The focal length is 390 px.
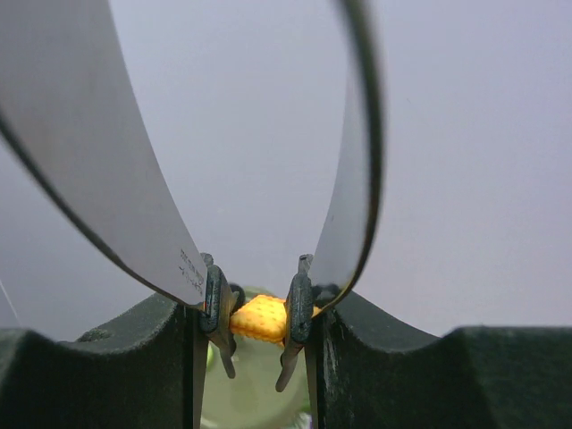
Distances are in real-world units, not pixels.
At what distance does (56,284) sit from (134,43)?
0.482 m

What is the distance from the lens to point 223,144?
53.9cm

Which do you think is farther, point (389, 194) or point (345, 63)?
point (389, 194)

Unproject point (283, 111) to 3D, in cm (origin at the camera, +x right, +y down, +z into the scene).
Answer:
(-0.4, -13.4, 50.7)

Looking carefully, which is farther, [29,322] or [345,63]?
[29,322]

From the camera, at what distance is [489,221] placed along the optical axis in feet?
1.693

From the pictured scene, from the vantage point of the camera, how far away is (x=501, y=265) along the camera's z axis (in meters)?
0.538

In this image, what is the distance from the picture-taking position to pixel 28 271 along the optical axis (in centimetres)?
71.0

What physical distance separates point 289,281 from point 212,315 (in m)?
0.510

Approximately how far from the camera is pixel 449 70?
0.458m

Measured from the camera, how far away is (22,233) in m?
0.672

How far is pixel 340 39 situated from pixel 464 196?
0.816 ft

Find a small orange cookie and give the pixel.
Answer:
(260, 318)

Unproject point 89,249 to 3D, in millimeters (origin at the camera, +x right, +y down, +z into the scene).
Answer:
(-348, 62, 663)

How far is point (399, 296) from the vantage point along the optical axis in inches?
23.13

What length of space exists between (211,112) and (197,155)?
0.218 feet

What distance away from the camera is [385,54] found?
46.2cm

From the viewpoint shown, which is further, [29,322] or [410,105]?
[29,322]
